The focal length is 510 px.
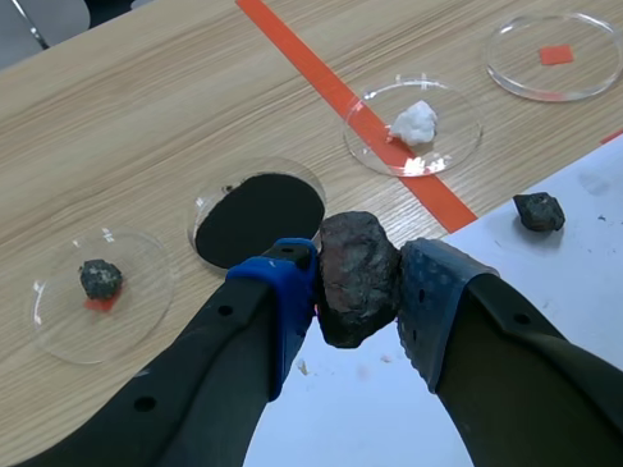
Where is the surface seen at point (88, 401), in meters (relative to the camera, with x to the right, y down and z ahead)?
(-0.121, 0.091, 0.266)

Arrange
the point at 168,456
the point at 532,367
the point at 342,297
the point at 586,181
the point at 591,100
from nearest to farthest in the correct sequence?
the point at 168,456 → the point at 532,367 → the point at 342,297 → the point at 586,181 → the point at 591,100

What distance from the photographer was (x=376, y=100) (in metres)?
0.369

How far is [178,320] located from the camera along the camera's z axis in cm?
28.7

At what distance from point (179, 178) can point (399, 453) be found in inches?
9.07

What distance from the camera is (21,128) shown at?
0.413 metres

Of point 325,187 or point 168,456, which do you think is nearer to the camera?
point 168,456

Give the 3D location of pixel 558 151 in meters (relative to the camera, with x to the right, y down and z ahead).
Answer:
(0.154, -0.051, 0.318)

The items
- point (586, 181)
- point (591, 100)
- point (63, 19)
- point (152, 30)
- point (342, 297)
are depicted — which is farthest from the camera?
point (63, 19)

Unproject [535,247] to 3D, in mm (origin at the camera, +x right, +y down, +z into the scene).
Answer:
(124, 8, 280)

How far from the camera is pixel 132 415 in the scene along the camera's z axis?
0.073 m

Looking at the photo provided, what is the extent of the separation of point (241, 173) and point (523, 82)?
20.6cm

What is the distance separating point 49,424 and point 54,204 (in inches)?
6.38

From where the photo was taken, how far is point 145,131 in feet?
1.274

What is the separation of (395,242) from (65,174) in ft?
0.820

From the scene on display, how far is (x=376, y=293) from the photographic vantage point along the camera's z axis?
5.38 inches

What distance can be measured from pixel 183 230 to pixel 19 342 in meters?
0.118

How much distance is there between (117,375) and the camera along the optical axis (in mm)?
272

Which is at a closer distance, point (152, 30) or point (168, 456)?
point (168, 456)

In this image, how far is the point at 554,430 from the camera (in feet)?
0.272

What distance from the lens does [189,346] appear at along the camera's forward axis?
90 millimetres

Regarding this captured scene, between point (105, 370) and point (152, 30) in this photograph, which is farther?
point (152, 30)

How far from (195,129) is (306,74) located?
0.097 meters
